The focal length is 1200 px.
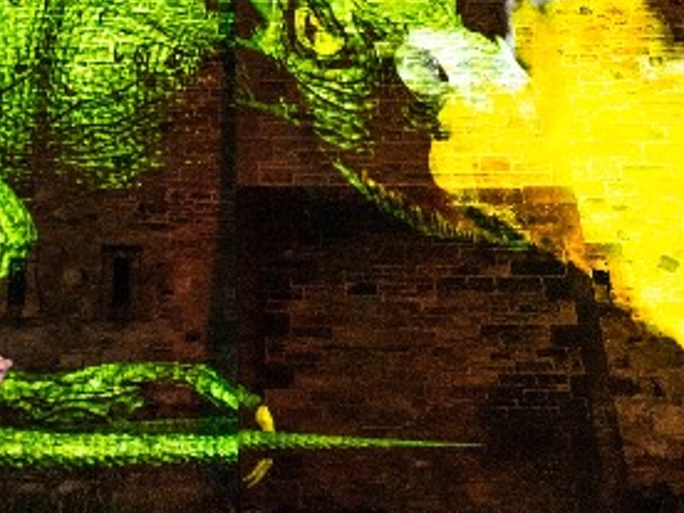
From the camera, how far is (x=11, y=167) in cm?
1072

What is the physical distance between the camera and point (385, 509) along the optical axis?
27.1 feet

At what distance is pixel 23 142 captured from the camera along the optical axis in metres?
10.9

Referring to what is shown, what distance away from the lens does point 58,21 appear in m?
11.4

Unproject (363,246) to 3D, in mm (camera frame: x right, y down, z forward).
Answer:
(151, -75, 9404)

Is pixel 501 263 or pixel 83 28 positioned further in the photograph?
pixel 83 28

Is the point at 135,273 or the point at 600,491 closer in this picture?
the point at 600,491

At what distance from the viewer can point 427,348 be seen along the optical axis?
9.02 metres

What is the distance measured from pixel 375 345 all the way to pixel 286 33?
9.90ft

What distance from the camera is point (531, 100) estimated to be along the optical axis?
10.5 metres

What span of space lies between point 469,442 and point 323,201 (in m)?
2.27

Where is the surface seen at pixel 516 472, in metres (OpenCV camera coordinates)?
(1.21, 1.51, 8.60)

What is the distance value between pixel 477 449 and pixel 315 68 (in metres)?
3.56

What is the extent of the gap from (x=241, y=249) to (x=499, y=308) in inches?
78.9

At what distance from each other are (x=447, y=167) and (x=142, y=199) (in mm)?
2704

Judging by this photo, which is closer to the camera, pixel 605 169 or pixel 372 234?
pixel 372 234

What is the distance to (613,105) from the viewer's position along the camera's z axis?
11722 millimetres

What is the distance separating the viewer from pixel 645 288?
1099 centimetres

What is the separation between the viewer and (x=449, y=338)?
9082 millimetres

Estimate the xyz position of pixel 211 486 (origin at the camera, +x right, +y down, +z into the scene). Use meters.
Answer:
(-1.01, 1.80, 9.29)

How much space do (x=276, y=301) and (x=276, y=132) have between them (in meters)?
1.64
